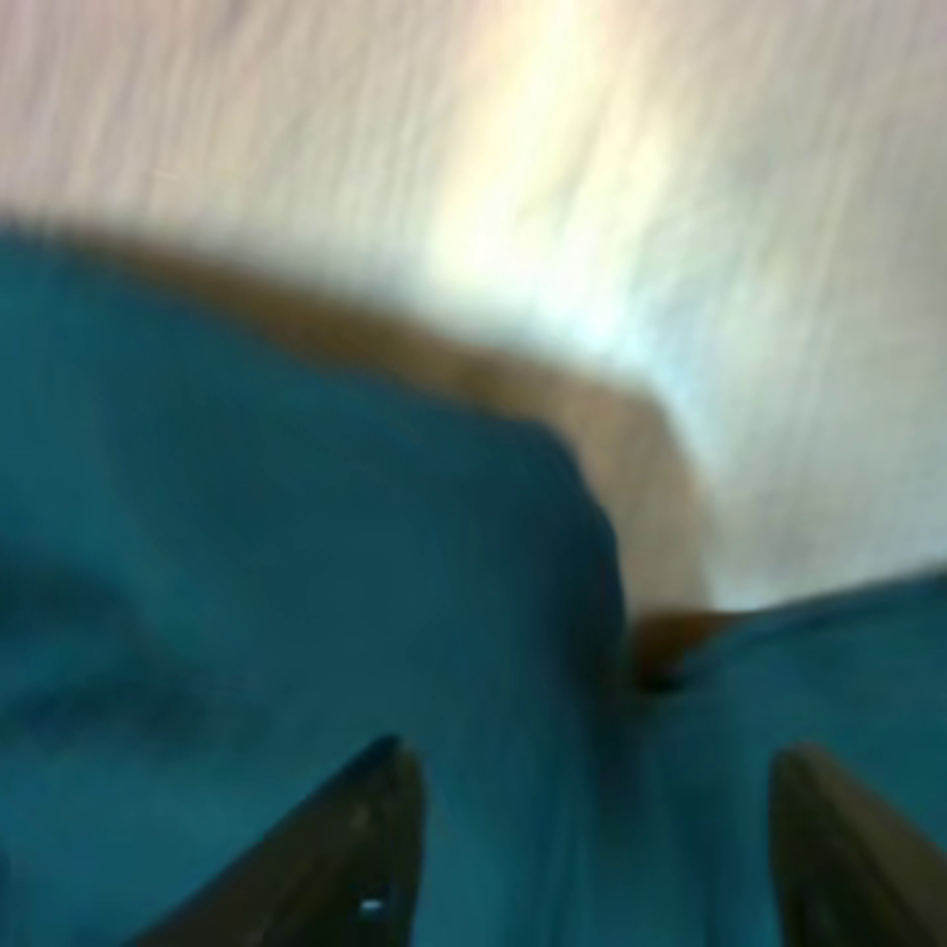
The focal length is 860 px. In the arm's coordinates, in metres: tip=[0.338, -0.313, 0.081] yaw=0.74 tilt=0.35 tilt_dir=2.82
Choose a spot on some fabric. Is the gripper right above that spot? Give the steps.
Fabric: pixel (188, 561)
Where the gripper would land: (666, 589)
Gap right in the image ≈ -0.107 m
Gap up in the image ≈ 0.002 m
Image right, in the arm's axes = (cos(yaw), sin(yaw)) = (cos(0.74), sin(0.74)) = (0.738, 0.674)
Image up, in the arm's axes = (-sin(yaw), cos(yaw)) = (-0.674, 0.738)
Move = gap right · image right + gap up · image up = -0.107 · (0.738, 0.674) + 0.002 · (-0.674, 0.738) = (-0.080, -0.071) m
Target = tip + move = (0.338, -0.313) + (-0.080, -0.071) = (0.258, -0.384) m
Length of the move = √((-0.080)² + (-0.071)²) = 0.107 m
Lined up (within 0.02 m)? 0.107 ≥ 0.02, so no
